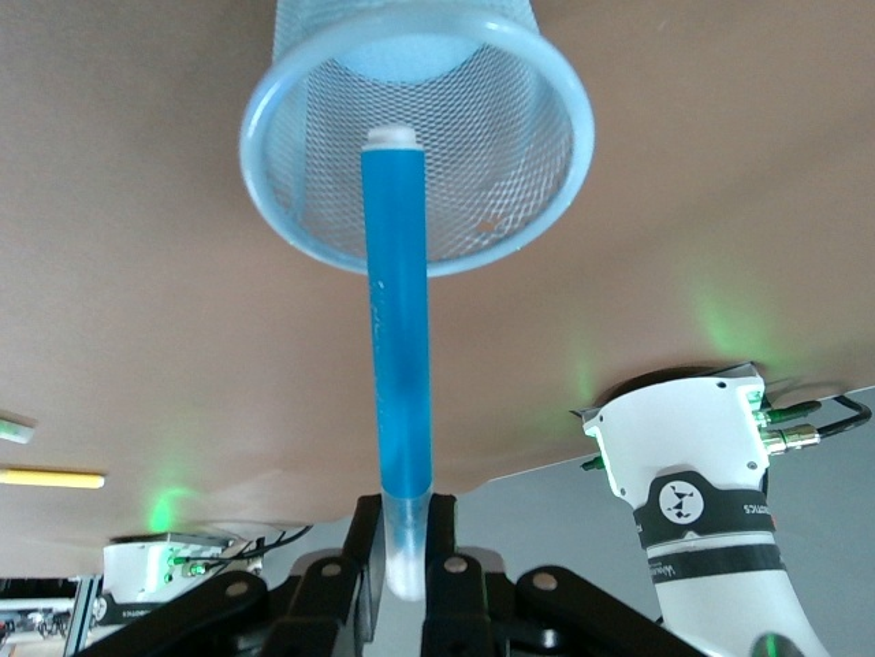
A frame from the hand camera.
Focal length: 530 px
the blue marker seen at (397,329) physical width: 1.5 centimetres
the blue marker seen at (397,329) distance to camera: 13.3 centimetres
